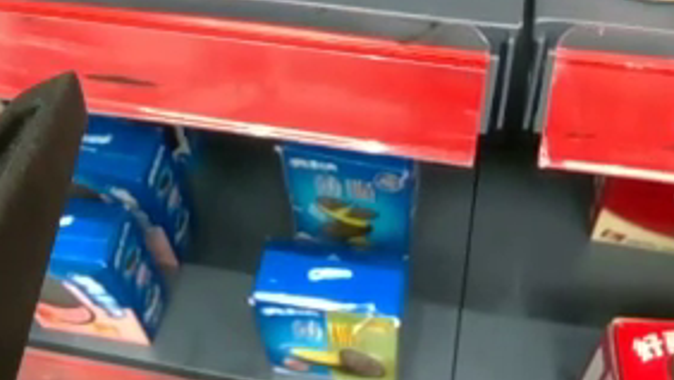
(1) How much distance separates the camera from pixel 354,209?
A) 61 cm B) 35 cm C) 106 cm D) 186 cm
Solution: A) 61 cm
(2) Who's closer to the camera, pixel 206,319 or pixel 283,295?
A) pixel 206,319 B) pixel 283,295
Solution: B) pixel 283,295
(3) Checking: how far is pixel 206,319 from pixel 596,65?
A) 47 cm B) 31 cm
Solution: A) 47 cm
